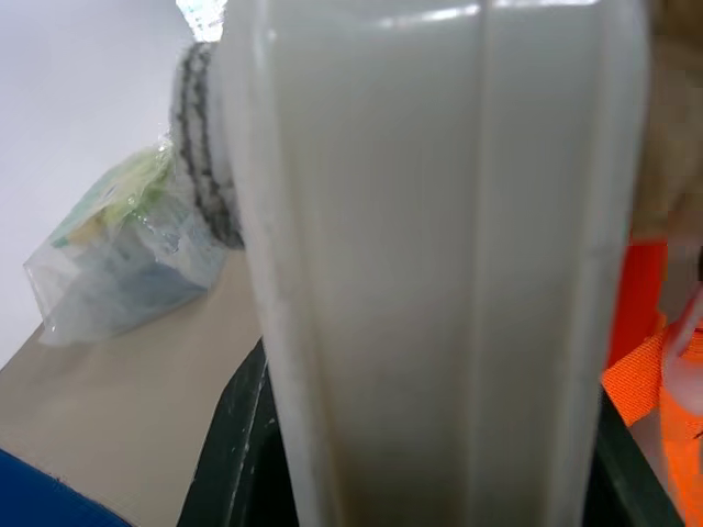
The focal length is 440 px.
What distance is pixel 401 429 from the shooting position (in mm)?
59

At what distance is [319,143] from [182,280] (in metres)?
0.447

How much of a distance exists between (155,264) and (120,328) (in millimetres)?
102

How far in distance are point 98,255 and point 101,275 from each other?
0.81 inches

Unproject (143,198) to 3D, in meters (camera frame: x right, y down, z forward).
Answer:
(-0.226, -0.073, 0.469)

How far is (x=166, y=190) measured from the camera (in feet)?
1.692

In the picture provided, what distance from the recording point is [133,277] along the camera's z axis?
0.444 metres

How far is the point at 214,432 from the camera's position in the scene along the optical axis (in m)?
0.064

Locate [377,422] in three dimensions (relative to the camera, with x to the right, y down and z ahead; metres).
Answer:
(0.003, 0.021, 0.059)

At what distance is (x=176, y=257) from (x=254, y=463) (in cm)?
44.3

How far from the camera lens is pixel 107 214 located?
1.451 ft

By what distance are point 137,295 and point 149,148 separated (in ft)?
0.837

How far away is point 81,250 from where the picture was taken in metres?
0.440

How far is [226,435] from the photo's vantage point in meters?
0.063

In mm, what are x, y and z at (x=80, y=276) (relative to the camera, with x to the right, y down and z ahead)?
(-277, 11, 440)

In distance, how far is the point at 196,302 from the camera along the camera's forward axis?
49.0 cm

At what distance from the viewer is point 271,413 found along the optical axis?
0.064 meters

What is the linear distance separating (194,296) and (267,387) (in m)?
0.452
